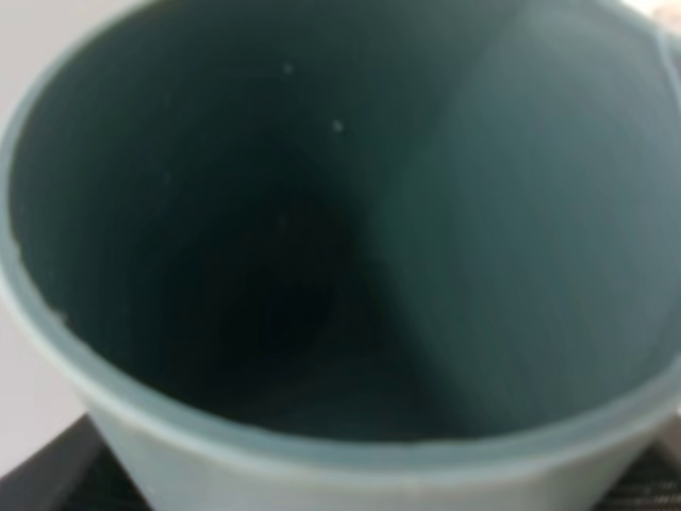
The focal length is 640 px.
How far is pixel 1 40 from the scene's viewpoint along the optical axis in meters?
0.298

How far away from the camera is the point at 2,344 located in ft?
0.733
